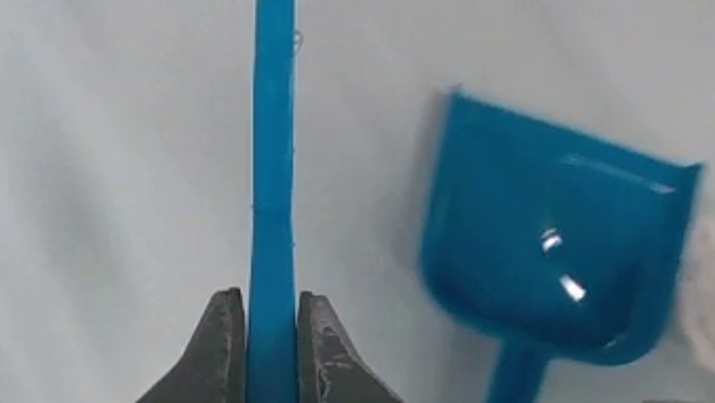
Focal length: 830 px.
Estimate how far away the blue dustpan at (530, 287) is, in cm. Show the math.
Actual span ≈ 11.7 cm
Edge pixels: (421, 265), (667, 316)
Span in pixels = √((667 - 421)² + (316 - 265)²) = 251 px
Depth = focal length · actual span / span in pixels = 830 · 11.7 / 251 = 38.7 cm
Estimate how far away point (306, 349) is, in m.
0.112
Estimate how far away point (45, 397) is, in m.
0.375
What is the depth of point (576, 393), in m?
0.377
